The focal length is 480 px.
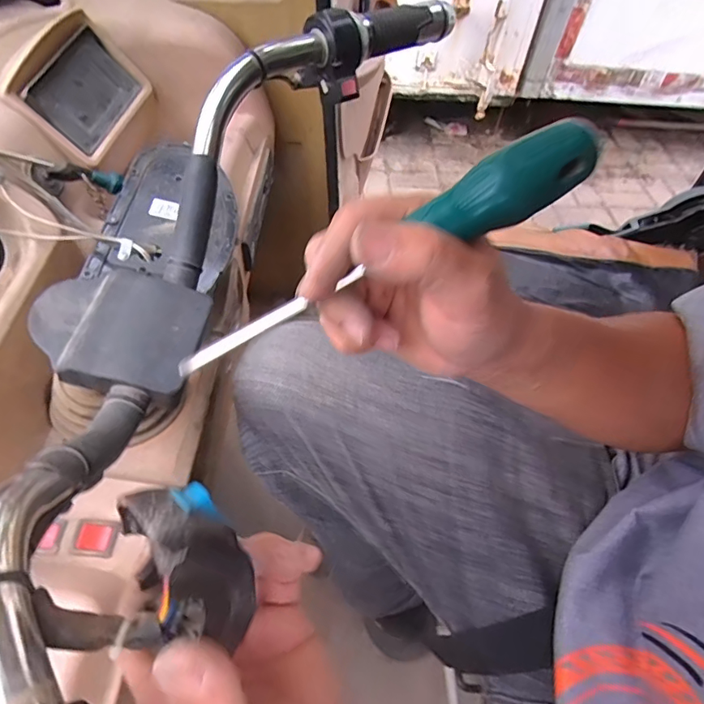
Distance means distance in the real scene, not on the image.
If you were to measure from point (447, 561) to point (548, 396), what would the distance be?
0.153 meters

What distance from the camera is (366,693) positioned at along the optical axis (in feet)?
2.115

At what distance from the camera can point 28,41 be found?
469 mm

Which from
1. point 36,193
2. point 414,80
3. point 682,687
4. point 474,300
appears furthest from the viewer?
point 414,80

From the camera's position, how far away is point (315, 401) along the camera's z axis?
379 millimetres

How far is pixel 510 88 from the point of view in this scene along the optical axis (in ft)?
4.967

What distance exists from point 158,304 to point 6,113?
27.3cm

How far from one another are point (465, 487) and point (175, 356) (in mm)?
235

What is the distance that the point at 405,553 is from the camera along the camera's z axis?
37.1 centimetres

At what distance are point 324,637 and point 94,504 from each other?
1.390 feet

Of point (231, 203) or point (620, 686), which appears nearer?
point (620, 686)

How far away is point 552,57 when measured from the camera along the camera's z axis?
1441 mm

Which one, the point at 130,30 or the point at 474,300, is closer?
the point at 474,300

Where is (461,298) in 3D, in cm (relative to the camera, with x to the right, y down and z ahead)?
(4.3, -2.1, 19.2)

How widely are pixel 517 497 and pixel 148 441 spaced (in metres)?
0.310

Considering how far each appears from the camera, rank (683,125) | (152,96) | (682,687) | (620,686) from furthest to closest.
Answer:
(683,125)
(152,96)
(620,686)
(682,687)

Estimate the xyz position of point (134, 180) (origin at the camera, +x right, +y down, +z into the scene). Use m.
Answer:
(-0.224, -0.176, 0.492)

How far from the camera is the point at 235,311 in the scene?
1.699ft

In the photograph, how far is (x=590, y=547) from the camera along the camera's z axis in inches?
12.87

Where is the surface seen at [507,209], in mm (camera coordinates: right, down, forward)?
(62, -57, 194)

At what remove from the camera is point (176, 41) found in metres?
0.541

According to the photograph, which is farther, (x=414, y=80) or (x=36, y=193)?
(x=414, y=80)

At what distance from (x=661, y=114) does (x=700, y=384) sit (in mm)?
1855
